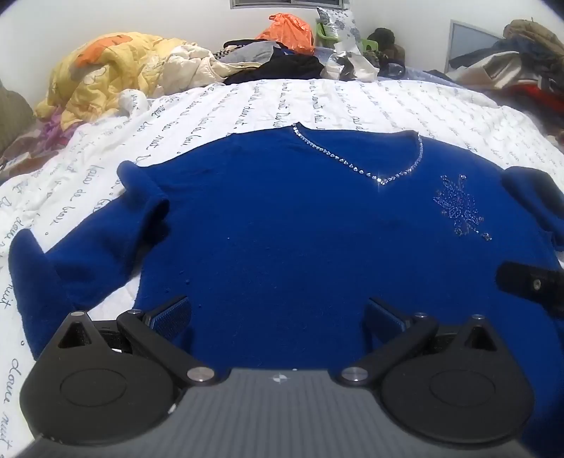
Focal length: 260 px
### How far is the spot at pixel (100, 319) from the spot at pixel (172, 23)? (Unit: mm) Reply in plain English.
About 2254 mm apart.

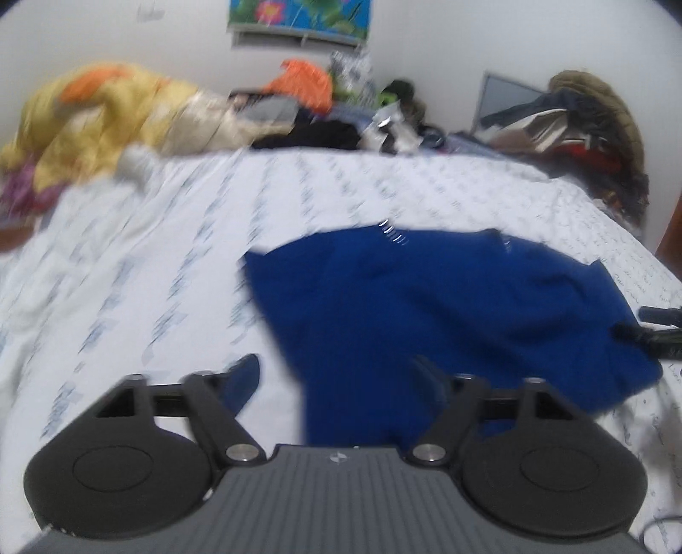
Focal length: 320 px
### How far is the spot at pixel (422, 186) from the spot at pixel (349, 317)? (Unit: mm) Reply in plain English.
About 412 mm apart.

